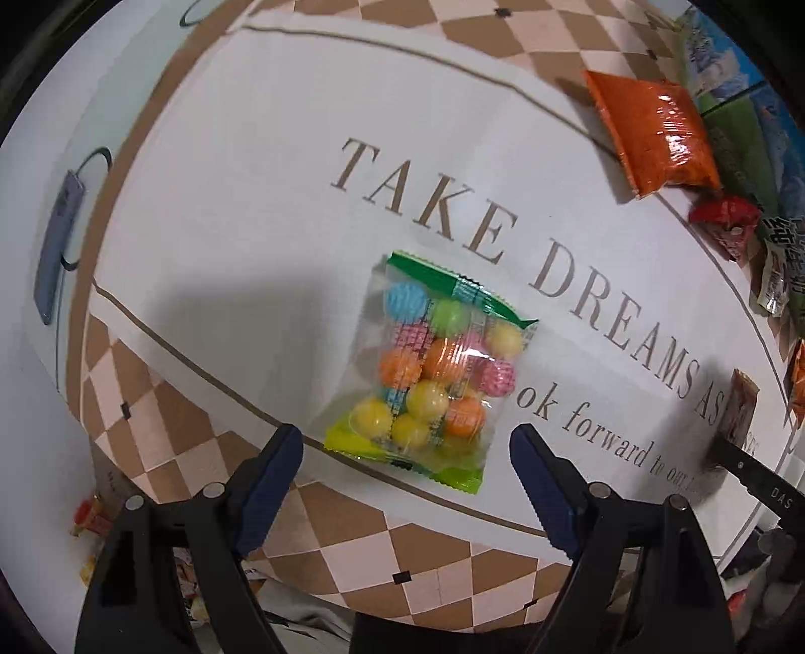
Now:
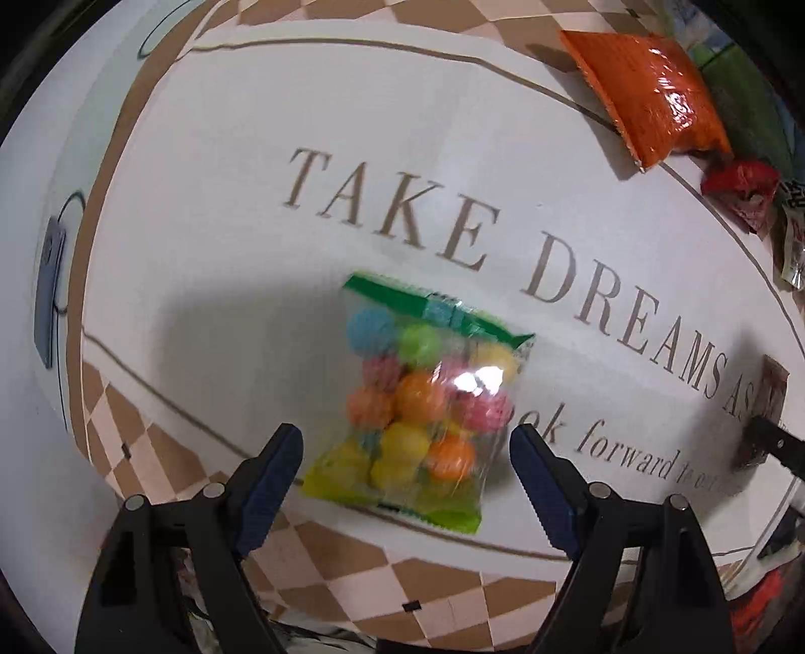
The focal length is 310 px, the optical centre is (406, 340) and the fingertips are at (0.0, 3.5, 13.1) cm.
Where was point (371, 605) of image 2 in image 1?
[362, 576]
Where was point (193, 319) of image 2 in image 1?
[224, 285]
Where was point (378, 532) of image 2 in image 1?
[381, 496]
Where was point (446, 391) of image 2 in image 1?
[469, 357]
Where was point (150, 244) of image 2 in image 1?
[187, 207]
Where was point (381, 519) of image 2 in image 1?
[386, 482]
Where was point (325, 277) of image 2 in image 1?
[365, 254]
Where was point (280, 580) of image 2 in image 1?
[274, 547]
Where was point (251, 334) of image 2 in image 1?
[286, 300]
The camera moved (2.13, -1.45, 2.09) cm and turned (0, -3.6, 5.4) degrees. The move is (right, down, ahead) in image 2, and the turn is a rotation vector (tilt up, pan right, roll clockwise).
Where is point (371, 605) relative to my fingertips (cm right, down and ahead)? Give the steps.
Same point in image 1: (362, 576)
Lens distortion: too large to triangulate
Depth ≈ 16.5 cm
Right of the camera ≈ -2.6 cm
Down from the camera ≈ 19.7 cm
Offset = (right, down, depth) - fingertips = (-2.6, 19.7, 16.5) - (0.0, 3.5, 13.1) = (-2.6, 16.2, 3.4) cm
Between the fingers? no
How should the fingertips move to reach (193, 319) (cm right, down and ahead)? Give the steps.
Same point in image 1: (224, 285)
Lens distortion: too large to triangulate
Depth ≈ 14.7 cm
Right of the camera ≈ -12.2 cm
Down from the camera ≈ -1.2 cm
Offset = (right, down, depth) - fingertips = (-12.2, -1.2, 14.7) - (0.0, 3.5, 13.1) = (-12.2, -4.7, 1.6) cm
Between the fingers? no
